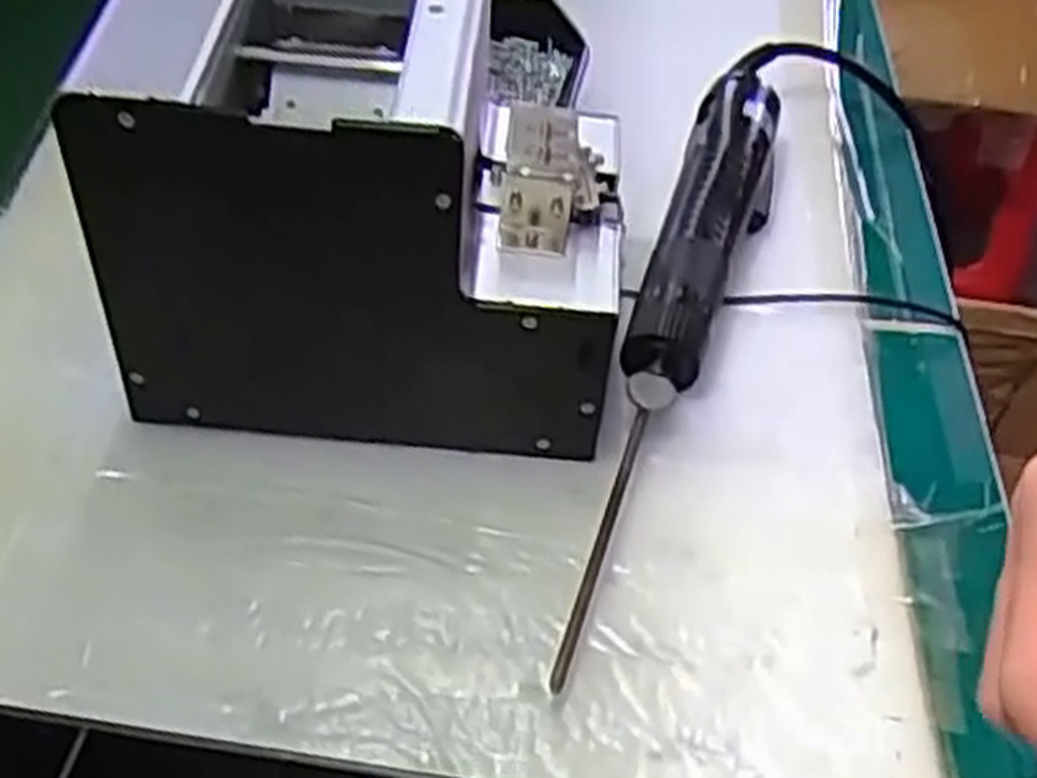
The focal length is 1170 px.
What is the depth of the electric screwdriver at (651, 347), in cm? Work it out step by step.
Edges: (759, 78), (559, 694)
Physical span parallel to the image plane ≈ 26.8 cm
Apparent span = √((759 - 559)² + (694 - 78)²) = 648 px
Distance = focal length · physical span / apparent span = 1170 · 26.8 / 648 = 48.4 cm
